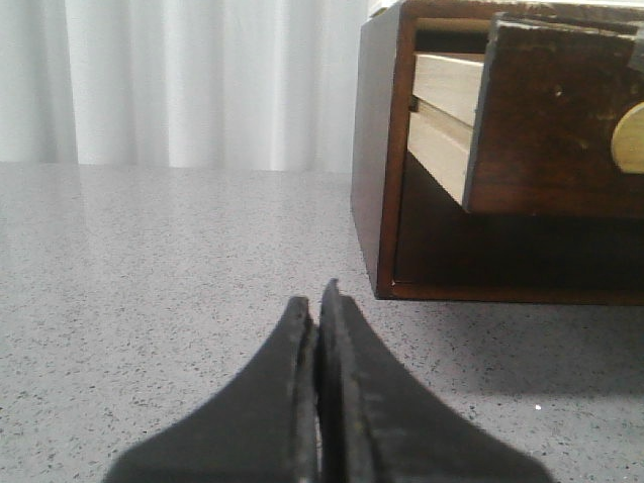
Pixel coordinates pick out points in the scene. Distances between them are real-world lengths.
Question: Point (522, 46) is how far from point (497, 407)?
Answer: approx. 18.1 centimeters

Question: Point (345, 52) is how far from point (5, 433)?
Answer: approx. 63.8 centimeters

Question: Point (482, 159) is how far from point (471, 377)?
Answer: approx. 14.4 centimeters

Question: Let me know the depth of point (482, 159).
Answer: approx. 20.4 centimeters

